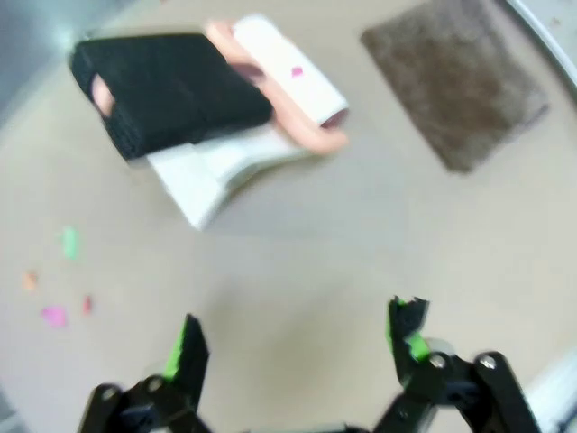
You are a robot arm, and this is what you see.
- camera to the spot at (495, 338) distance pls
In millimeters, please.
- It's about 268 millimeters away.
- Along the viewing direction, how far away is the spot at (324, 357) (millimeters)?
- The camera is 264 millimeters from the spot at (324, 357).
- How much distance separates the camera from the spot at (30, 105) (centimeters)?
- It's roughly 26.1 centimeters from the lens.
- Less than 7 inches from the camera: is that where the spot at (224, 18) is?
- no
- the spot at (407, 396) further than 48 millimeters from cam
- yes
